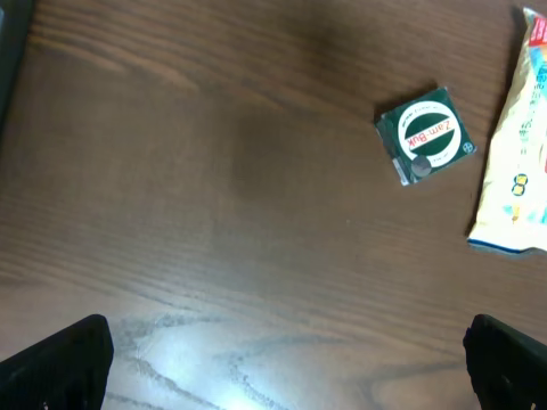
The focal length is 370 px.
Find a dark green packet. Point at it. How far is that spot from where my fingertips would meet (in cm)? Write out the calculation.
Where the fingertips would meet: at (282, 336), depth ≈ 9.5 cm
Dark green packet: at (421, 129), depth ≈ 30.3 cm
Ahead = object depth - fingertip depth = 30.3 - 9.5 = 20.8 cm
Right of the fingertips ≈ 11.2 cm
Down from the fingertips ≈ -9.6 cm
Straight-line distance = √(ahead² + right² + down²) = √(20.8² + 11.2² + (-9.6)²) = 25.5 cm
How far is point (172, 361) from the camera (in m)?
0.294
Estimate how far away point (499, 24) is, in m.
0.347
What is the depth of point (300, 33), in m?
0.324
